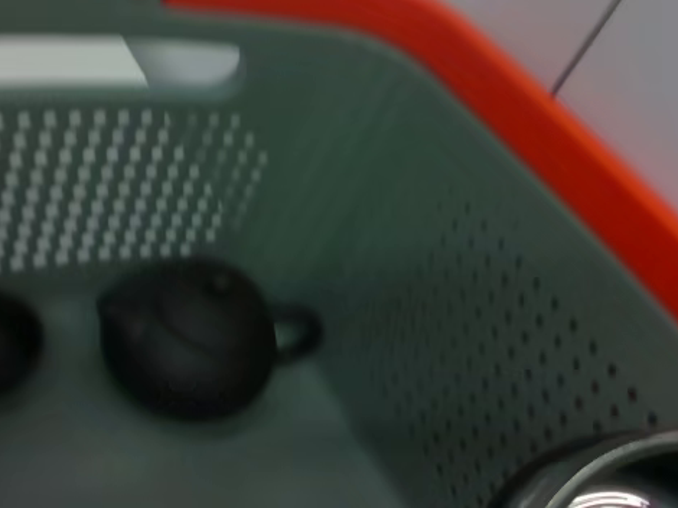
the black teapot, width
(in mm) Roughly is fine. Answer: 74 mm
